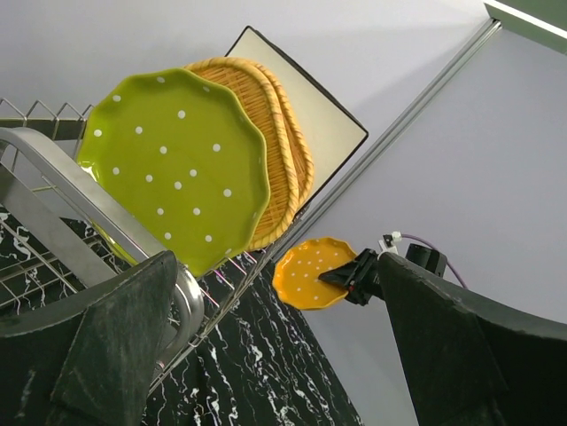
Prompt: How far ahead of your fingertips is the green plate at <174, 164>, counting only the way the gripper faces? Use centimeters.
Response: 17.2 cm

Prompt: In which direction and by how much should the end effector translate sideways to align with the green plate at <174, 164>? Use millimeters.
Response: left 107 mm

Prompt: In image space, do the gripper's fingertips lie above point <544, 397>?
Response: yes

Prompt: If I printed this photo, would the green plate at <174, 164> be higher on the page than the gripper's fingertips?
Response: yes

